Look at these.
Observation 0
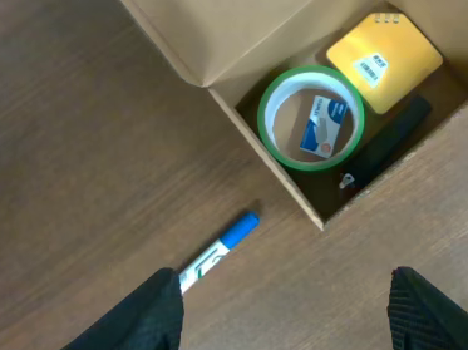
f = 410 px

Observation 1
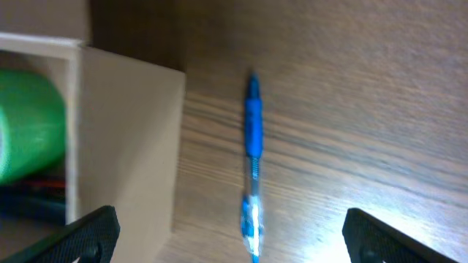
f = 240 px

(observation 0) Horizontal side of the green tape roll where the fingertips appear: left
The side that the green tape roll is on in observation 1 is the left.
